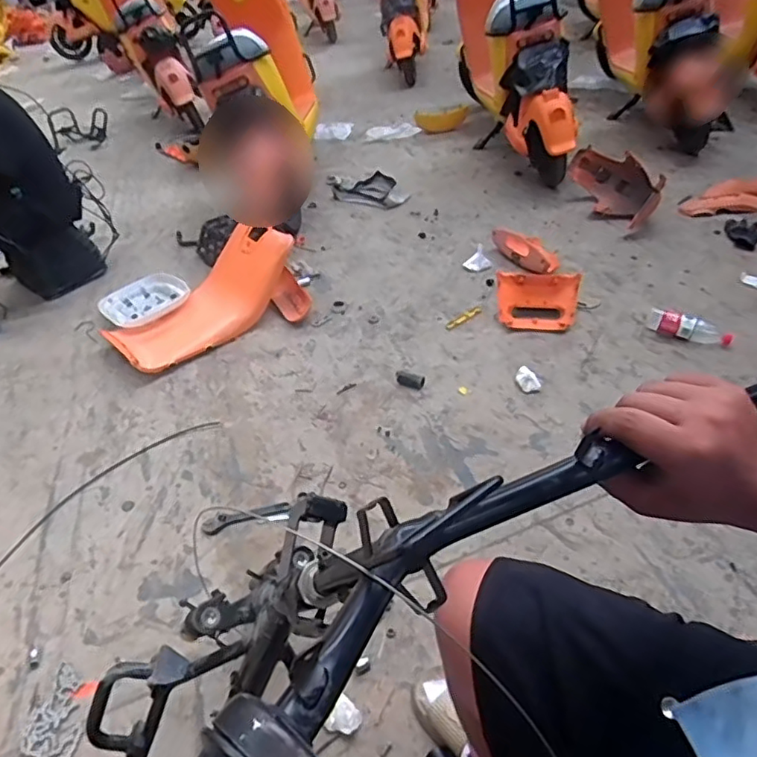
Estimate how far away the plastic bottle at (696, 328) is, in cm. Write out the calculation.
Opposite edges: (647, 318), (734, 339)
Physical size ≈ 25.0 cm
Size in the image = sqrt((734 - 647)^2 + (339 - 318)^2) = 89 px
Focal length ≈ 580 px
Distance from the camera = focal length * physical size / size in the image = 580 * 25.0 / 89 = 162.9 cm
